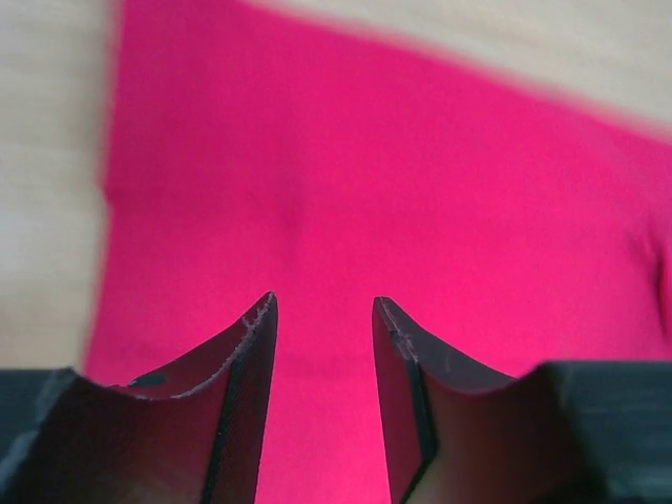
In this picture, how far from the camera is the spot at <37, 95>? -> approximately 7.6 inches
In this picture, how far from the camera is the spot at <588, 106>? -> approximately 12.4 inches
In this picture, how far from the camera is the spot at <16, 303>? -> approximately 8.1 inches
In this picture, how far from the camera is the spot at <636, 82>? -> approximately 12.9 inches
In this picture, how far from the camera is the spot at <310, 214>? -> approximately 9.8 inches
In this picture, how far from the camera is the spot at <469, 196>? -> approximately 11.2 inches
